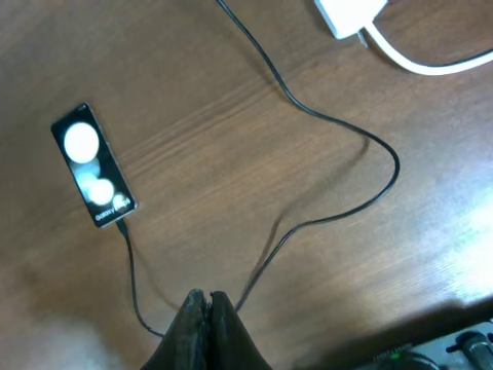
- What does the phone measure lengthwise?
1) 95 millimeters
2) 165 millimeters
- 2
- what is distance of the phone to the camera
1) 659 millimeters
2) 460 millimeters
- 2
